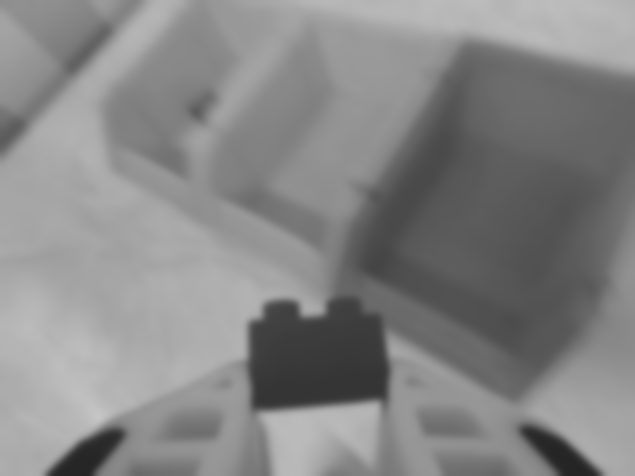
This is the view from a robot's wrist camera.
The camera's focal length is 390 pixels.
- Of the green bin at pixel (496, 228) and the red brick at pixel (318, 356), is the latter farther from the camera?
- nope
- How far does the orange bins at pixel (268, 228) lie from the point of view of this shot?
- 26.2 cm
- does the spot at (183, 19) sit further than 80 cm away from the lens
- nope
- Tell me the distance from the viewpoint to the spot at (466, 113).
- 27.5 cm
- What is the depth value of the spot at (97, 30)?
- 52.8 cm
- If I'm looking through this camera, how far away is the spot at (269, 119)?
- 29.8 cm
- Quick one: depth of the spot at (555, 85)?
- 22.4 cm
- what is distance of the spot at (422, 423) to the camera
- 7.0 cm
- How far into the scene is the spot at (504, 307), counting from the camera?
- 24.6 cm
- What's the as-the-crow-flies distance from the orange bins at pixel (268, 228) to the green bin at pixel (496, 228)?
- 15.6 cm
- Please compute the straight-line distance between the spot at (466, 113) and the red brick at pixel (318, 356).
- 24.6 cm
